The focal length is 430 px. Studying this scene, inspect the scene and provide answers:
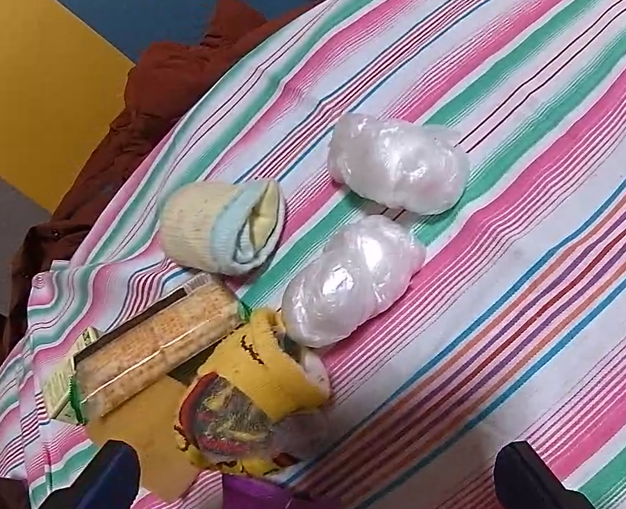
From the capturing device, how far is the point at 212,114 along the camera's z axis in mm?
322

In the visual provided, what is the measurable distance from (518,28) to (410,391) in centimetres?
22.1

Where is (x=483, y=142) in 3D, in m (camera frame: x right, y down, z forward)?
(0.083, -0.058, 0.197)

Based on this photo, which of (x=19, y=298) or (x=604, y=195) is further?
(x=19, y=298)

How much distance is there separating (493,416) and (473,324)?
0.125ft

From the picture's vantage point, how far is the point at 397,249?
0.171m

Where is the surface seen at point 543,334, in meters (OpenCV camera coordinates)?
(0.088, 0.028, 0.145)

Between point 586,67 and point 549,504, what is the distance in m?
0.215

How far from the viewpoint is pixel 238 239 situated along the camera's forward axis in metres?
0.217

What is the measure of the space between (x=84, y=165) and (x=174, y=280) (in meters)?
0.706

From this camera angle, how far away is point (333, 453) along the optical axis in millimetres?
169

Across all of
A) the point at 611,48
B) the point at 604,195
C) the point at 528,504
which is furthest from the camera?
the point at 611,48

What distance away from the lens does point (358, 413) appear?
17.1 cm

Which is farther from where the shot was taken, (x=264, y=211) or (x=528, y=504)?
(x=264, y=211)

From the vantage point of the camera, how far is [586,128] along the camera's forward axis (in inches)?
6.64

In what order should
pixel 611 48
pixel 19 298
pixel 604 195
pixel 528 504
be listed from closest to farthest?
pixel 528 504 → pixel 604 195 → pixel 611 48 → pixel 19 298

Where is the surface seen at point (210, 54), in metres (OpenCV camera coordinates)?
(-0.097, -0.195, 0.373)

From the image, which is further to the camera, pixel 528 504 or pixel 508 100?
pixel 508 100

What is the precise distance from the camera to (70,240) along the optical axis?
59.5 centimetres

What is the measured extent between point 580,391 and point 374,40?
0.819 ft

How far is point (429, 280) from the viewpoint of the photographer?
181 mm

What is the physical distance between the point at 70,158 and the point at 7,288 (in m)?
0.423

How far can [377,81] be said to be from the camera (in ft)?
0.830
